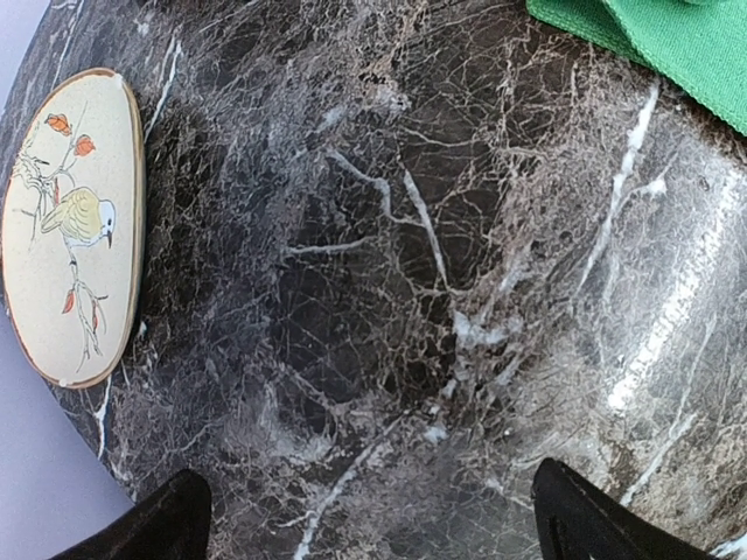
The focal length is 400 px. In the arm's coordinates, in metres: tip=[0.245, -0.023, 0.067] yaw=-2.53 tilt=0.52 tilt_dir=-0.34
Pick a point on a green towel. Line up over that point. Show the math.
Green towel: pixel (644, 35)
Going straight down, the gripper lands at: (420, 420)
Error right in the picture ≈ 0.093 m
Error up in the picture ≈ 0.140 m
Picture right, in the arm's axes = (cos(yaw), sin(yaw)) = (cos(-2.53), sin(-2.53)) = (-0.819, -0.574)
Picture up, in the arm's axes = (-sin(yaw), cos(yaw)) = (0.574, -0.819)
Move = error right * picture right + error up * picture up = 0.093 * (-0.819, -0.574) + 0.140 * (0.574, -0.819) = (0.004, -0.168) m
Goal = tip + move = (0.245, -0.023) + (0.004, -0.168) = (0.249, -0.191) m
Distance to move = sqrt(0.004^2 + (-0.168)^2) = 0.168 m
Lined up before moving (within 0.02 m)? 0.168 >= 0.02, so no
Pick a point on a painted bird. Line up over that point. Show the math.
Painted bird: pixel (84, 218)
Going straight down, the gripper lands at: (420, 420)
Error right in the picture ≈ -0.195 m
Error up in the picture ≈ 0.096 m
Picture right, in the arm's axes = (cos(yaw), sin(yaw)) = (cos(-2.53), sin(-2.53)) = (-0.819, -0.574)
Picture up, in the arm's axes = (-sin(yaw), cos(yaw)) = (0.574, -0.819)
Move = error right * picture right + error up * picture up = -0.195 * (-0.819, -0.574) + 0.096 * (0.574, -0.819) = (0.215, 0.033) m
Goal = tip + move = (0.245, -0.023) + (0.215, 0.033) = (0.460, 0.010) m
Distance to move = sqrt(0.215^2 + 0.033^2) = 0.218 m
Lined up before moving (within 0.02 m)? 0.218 >= 0.02, so no
